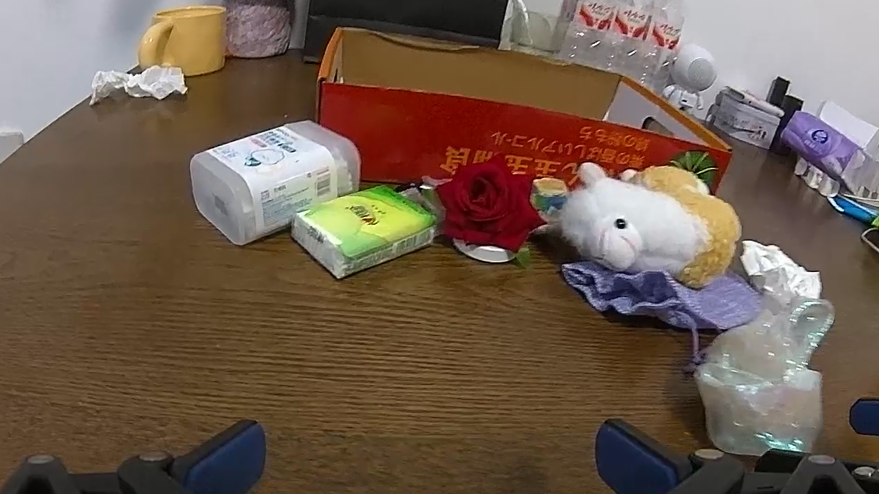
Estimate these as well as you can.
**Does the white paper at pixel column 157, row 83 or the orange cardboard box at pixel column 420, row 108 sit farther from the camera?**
white paper

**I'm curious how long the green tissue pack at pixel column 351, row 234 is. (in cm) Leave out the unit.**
7.1

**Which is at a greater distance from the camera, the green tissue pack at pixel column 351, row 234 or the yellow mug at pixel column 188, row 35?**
yellow mug

